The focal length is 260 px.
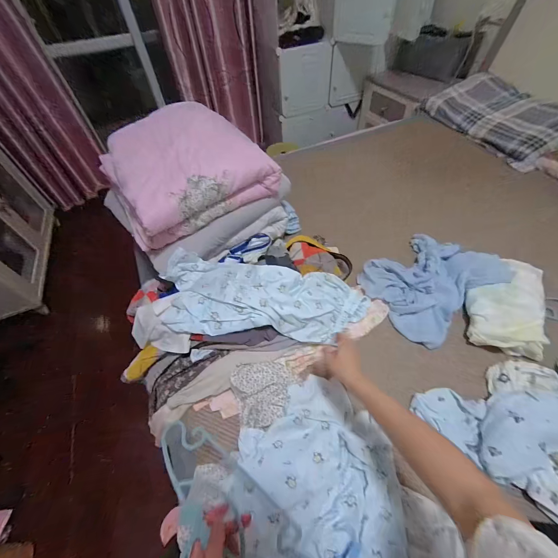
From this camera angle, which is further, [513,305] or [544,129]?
[544,129]

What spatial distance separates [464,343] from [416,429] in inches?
16.60

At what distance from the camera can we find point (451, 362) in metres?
0.663

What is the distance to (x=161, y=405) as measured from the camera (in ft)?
2.054

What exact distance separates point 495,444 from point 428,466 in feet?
0.979

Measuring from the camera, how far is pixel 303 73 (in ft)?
6.196

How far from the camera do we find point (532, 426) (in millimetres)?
508

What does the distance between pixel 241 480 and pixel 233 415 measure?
0.451 feet

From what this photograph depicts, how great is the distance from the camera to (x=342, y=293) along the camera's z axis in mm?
710

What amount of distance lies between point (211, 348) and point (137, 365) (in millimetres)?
221

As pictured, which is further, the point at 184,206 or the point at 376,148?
the point at 376,148

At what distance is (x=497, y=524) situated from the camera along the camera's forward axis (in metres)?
0.256

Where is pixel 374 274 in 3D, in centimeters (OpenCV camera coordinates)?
(28.5, -1.2, 78.3)

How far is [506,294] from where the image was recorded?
26.97 inches

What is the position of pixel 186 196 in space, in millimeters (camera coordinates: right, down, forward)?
(-235, -208, 661)

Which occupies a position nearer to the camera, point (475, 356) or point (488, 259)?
point (475, 356)

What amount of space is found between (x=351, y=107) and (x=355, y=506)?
234.0 cm

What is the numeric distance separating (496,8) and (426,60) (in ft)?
1.297

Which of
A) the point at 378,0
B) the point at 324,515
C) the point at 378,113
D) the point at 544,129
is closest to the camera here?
the point at 324,515

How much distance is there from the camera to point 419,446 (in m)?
0.355

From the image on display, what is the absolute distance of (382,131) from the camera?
1.624 m

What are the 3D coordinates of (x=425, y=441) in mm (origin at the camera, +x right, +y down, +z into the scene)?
(199, 220, 354)

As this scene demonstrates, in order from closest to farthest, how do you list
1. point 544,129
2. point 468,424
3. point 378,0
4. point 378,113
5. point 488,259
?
point 468,424 → point 488,259 → point 544,129 → point 378,0 → point 378,113
